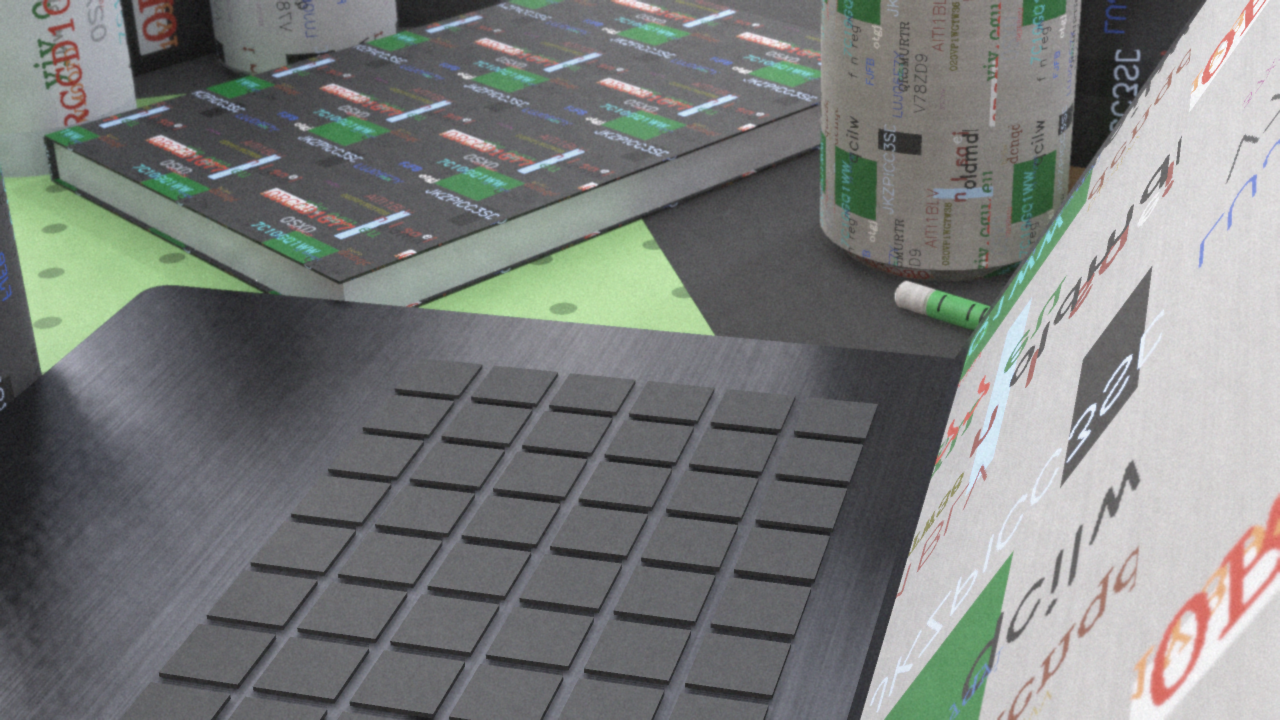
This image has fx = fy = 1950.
<question>Work out how far the point at (1134, 136) is from the camera's viewpoint. Measure in millimetres. Reply in plain English.</question>
<answer>About 393 mm from the camera.</answer>
<question>Please tell me the depth of the book @ (455, 144) as seen from the camera. Measure in millimetres. Reply in plain English.</question>
<answer>Close to 590 mm.</answer>
<question>what depth is the point at (1139, 472) at
Measure in millimetres. Reply in plain English.</question>
<answer>It's roughly 245 mm from the lens.</answer>
<question>From the camera, how far is the point at (383, 609), in millimetres? Reply in plain English.</question>
<answer>It's 374 mm away.</answer>
<question>How much distance separates the camera from the point at (234, 138), in millimetres? Reply in plain English.</question>
<answer>Somewhere near 601 mm.</answer>
<question>Using depth, how far is the point at (383, 609) from the book @ (455, 144), in millimetres? Reply in plain English.</question>
<answer>My estimate is 244 mm.</answer>
<question>Calculate the distance from the point at (1139, 472) to the point at (476, 569). Measure in millimetres. Reply in plain English.</question>
<answer>Just about 172 mm.</answer>
